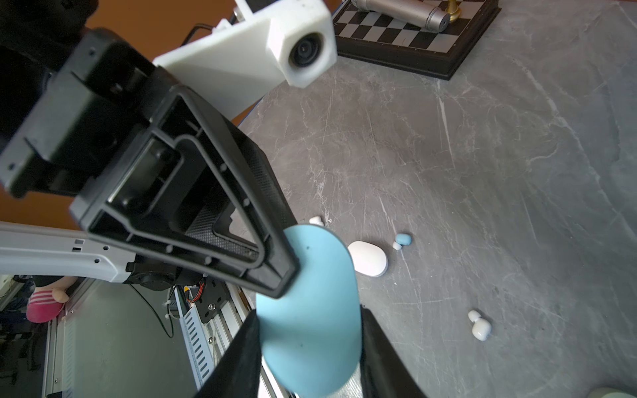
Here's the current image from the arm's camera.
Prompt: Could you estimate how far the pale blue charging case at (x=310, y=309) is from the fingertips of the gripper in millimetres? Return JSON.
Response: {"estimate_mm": 20}

